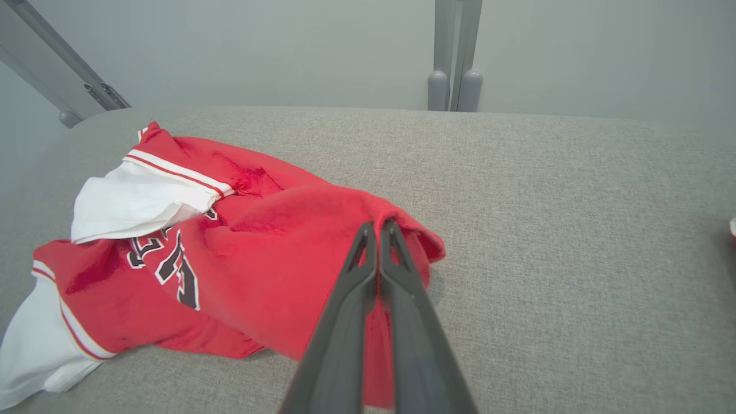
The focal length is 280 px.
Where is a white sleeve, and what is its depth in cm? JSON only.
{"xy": [131, 203], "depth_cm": 26.1}
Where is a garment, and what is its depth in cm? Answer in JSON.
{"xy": [195, 266], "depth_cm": 19.3}
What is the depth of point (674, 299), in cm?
18.8
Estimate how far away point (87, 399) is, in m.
0.207
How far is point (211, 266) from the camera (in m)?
0.188
